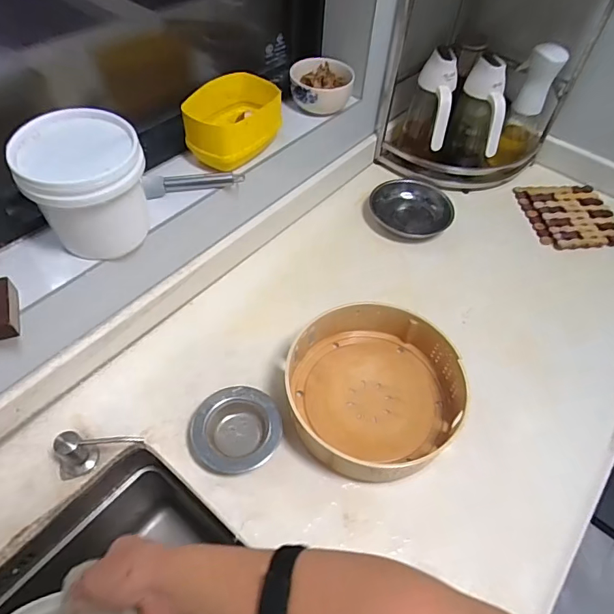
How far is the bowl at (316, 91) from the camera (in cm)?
74.7
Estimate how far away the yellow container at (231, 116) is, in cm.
64.3
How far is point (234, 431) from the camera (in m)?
0.545
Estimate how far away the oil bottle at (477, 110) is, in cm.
80.1
